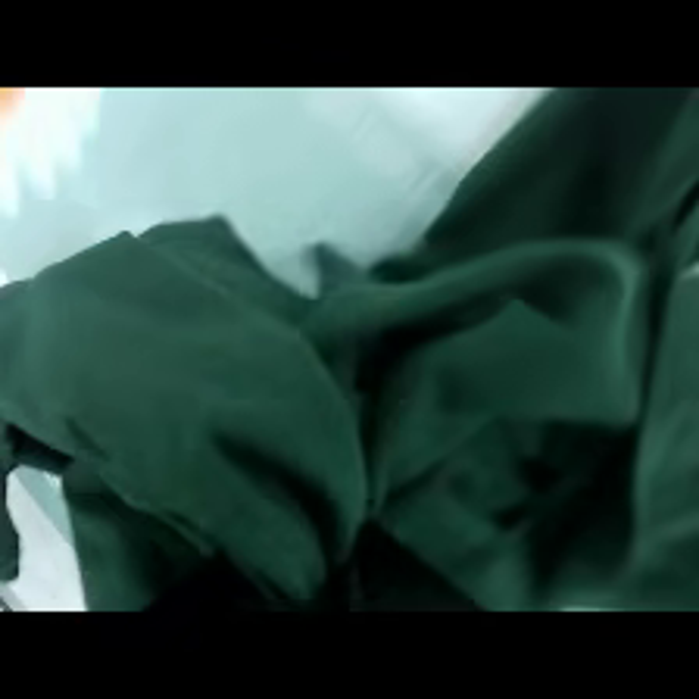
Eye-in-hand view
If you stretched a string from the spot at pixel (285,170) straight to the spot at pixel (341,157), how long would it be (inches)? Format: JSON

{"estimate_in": 1}

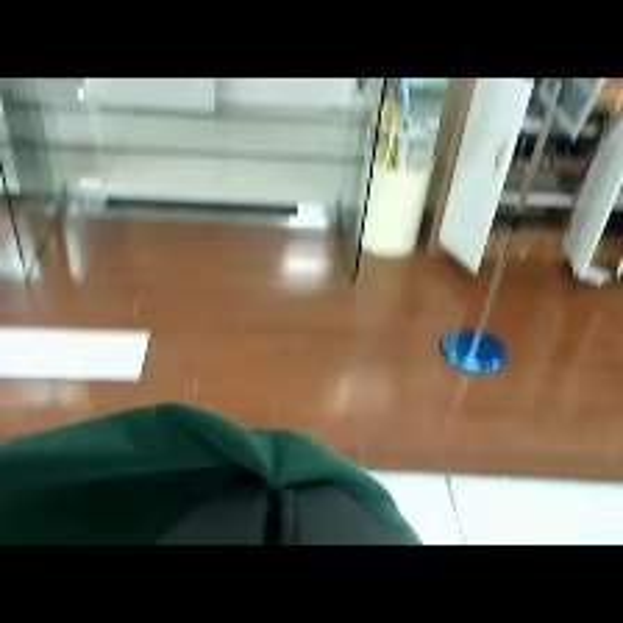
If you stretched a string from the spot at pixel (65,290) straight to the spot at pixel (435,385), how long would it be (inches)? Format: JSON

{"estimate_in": 28}

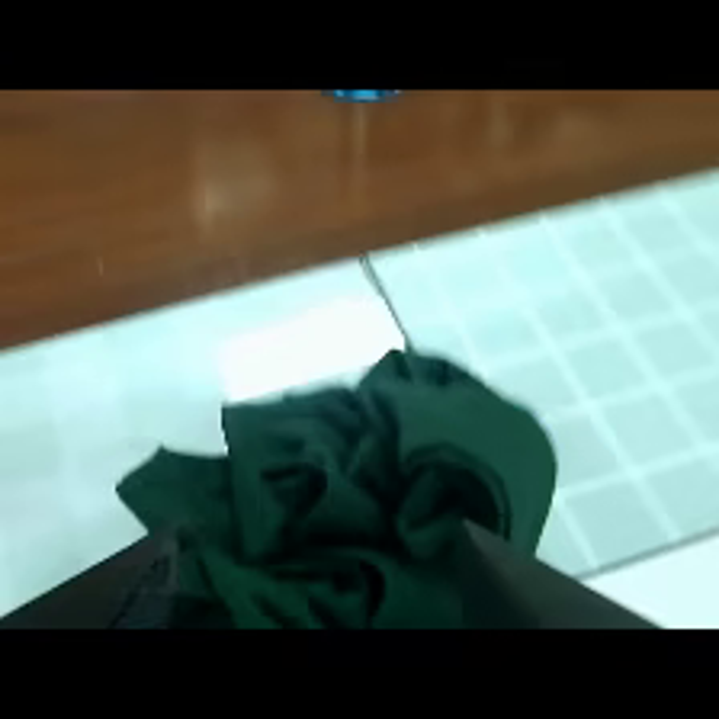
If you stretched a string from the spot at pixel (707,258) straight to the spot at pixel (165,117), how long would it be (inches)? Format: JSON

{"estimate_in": 17}

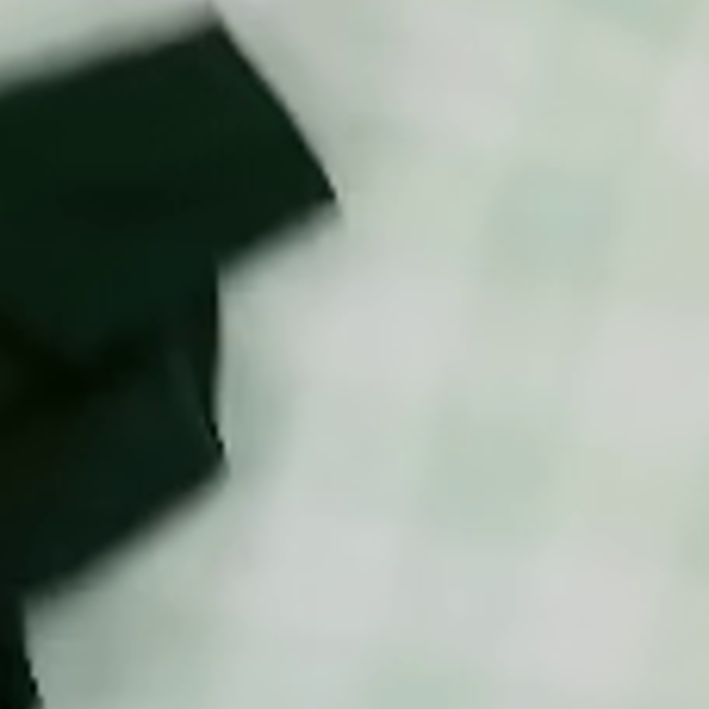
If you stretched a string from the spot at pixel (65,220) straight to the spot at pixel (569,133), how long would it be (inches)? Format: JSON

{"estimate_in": 6}

